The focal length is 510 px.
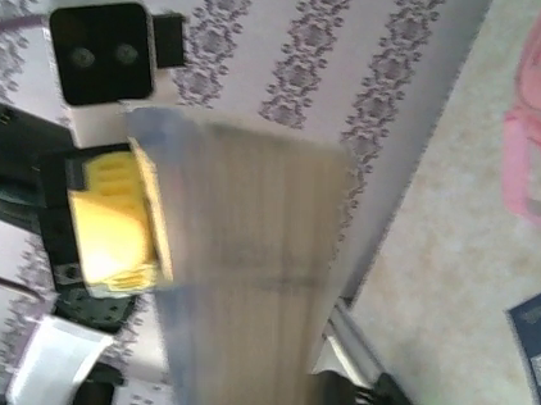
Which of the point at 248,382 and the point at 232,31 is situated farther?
the point at 232,31

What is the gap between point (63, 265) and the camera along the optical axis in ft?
0.756

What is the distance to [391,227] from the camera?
0.776 metres

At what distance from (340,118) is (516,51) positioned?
248 mm

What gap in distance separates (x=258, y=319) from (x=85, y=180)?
5.63 inches

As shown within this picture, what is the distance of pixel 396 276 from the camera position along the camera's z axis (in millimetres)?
718

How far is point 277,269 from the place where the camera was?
0.061 m

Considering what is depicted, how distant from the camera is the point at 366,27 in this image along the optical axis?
77.4cm

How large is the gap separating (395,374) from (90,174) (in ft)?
1.815

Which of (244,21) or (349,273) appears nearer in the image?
(244,21)

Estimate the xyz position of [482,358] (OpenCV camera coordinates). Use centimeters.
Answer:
(21.5, 15.8, 51.5)

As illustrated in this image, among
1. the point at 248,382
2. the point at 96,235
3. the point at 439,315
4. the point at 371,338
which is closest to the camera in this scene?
the point at 248,382

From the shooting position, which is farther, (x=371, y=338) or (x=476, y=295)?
(x=371, y=338)

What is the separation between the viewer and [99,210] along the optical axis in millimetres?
168

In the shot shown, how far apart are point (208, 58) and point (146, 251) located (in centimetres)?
62.0

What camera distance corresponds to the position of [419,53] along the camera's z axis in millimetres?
798

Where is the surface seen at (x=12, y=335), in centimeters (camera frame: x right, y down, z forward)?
(-41.8, 21.3, 76.7)

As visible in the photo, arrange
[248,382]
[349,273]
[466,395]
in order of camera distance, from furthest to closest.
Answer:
1. [349,273]
2. [466,395]
3. [248,382]

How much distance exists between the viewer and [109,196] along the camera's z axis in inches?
6.82

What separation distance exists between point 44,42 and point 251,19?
290 millimetres

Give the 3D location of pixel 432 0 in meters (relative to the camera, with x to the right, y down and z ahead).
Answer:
(0.235, -0.293, 0.784)

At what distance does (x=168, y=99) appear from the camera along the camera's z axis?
0.237 m

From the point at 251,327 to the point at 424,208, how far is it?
682mm
